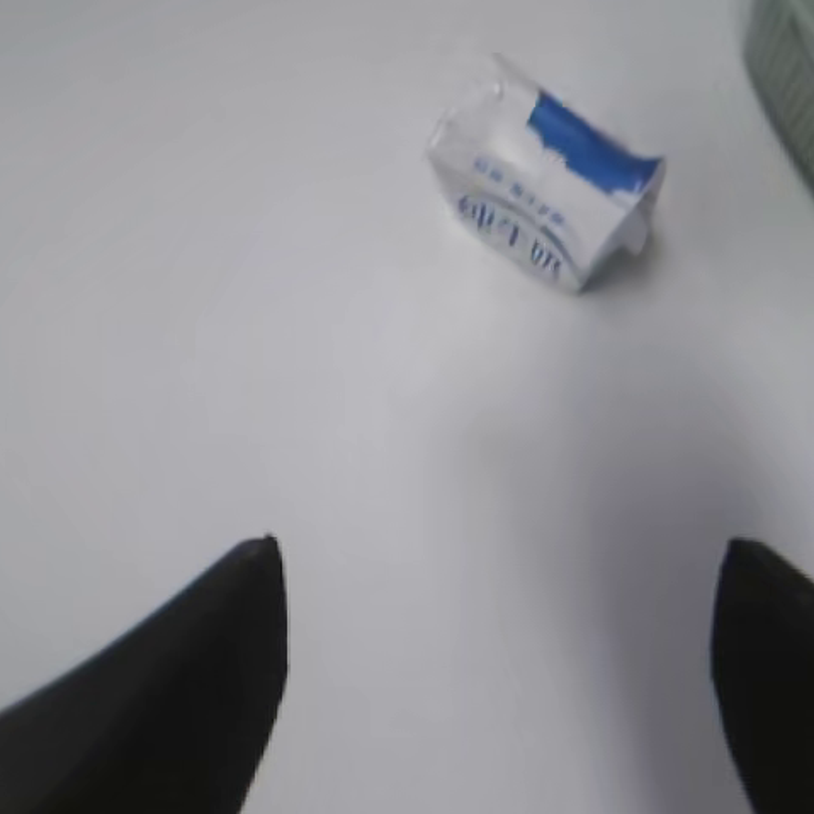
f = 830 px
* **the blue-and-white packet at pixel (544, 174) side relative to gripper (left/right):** Right.
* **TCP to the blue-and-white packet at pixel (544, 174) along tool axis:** 6 inches.
